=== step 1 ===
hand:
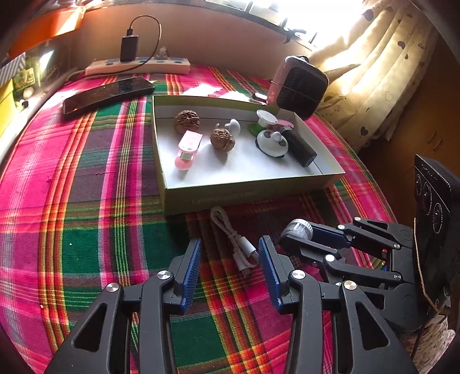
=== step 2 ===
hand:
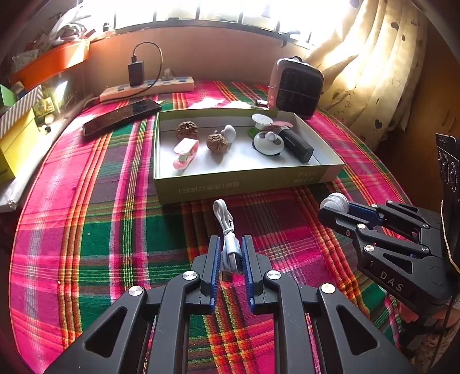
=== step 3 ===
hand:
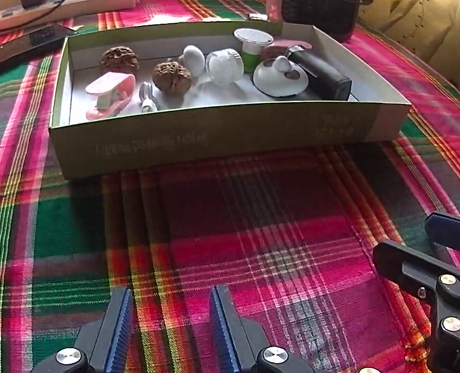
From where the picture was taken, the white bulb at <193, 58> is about 23.1 centimetres away.
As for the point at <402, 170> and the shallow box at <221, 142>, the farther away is the point at <402, 170>.
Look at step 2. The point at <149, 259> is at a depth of 13.5 centimetres.
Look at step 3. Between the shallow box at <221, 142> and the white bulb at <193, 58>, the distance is 9.7 centimetres.
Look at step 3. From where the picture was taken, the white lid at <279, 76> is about 23.6 centimetres away.
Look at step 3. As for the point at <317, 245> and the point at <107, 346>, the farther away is the point at <317, 245>.
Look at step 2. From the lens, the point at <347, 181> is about 24.6 centimetres away.
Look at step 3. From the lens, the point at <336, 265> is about 14.8 centimetres away.
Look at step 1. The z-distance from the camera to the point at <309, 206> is 20.2 centimetres.
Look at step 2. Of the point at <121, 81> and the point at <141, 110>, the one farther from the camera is the point at <121, 81>.
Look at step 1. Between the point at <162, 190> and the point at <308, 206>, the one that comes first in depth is the point at <162, 190>.
